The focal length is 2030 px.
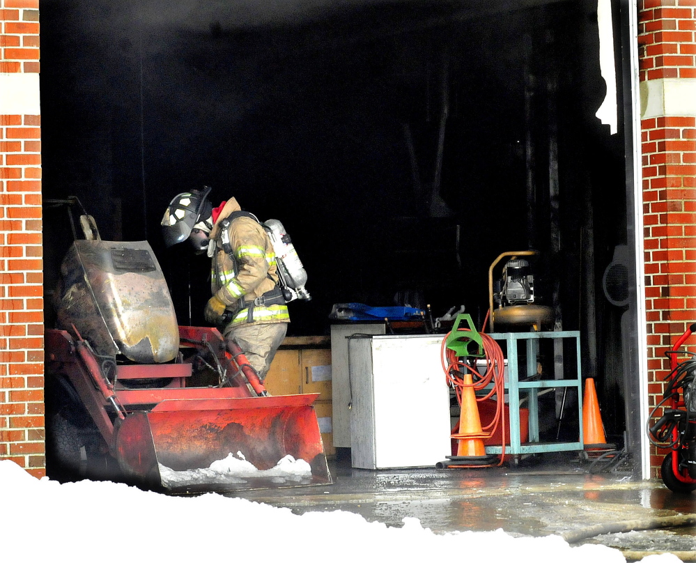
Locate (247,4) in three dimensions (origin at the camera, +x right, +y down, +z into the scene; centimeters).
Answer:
(-120, -330, 2416)

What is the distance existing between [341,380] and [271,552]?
9.67m

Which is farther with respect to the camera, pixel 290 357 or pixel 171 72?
pixel 171 72

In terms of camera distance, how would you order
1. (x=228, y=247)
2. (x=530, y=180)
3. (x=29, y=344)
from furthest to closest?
(x=530, y=180), (x=228, y=247), (x=29, y=344)

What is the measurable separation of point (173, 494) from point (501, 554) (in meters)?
4.15

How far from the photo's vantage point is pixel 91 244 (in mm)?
16281

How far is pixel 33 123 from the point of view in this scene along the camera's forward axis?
13641 mm

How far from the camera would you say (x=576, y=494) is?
14.7 m

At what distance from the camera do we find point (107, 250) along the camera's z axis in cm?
1620

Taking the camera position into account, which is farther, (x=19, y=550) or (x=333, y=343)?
(x=333, y=343)

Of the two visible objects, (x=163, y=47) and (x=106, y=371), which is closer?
(x=106, y=371)

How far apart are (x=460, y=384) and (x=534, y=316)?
4.60 feet

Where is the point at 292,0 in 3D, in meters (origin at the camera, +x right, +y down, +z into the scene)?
(-0.66, -3.38, 24.37)

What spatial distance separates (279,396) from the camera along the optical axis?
14.6 m

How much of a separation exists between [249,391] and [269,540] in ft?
17.9

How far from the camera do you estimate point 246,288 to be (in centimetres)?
1672

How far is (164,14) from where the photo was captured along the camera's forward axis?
25766mm

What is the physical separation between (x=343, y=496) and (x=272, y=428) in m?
1.17

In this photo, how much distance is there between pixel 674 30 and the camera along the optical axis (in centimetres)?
1587

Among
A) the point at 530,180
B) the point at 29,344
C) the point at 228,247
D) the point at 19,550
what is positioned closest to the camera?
the point at 19,550

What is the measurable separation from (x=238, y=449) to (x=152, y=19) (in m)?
12.0

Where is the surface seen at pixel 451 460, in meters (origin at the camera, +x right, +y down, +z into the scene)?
(0.88, 1.53, 17.37)

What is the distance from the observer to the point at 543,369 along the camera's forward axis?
1014 inches
